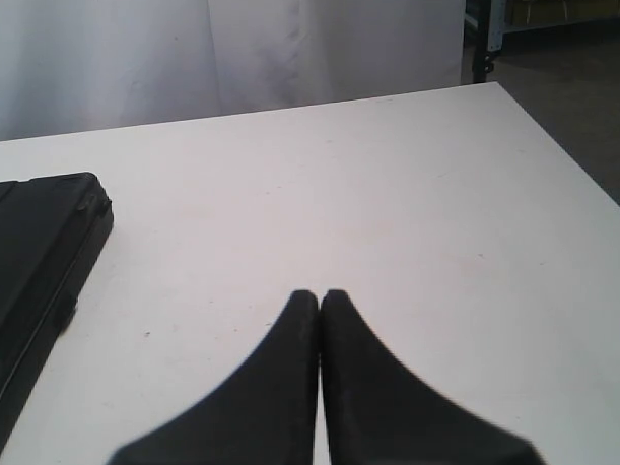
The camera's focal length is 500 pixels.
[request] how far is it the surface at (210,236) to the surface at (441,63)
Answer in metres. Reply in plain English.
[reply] It's about 0.574 metres.
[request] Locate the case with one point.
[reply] (33,248)
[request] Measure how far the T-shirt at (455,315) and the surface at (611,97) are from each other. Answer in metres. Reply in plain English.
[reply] This photo doesn't show any T-shirt.
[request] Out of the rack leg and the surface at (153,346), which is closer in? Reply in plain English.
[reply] It looks like the surface at (153,346) is nearer.
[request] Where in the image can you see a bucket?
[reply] This image doesn't seem to have a bucket in it.
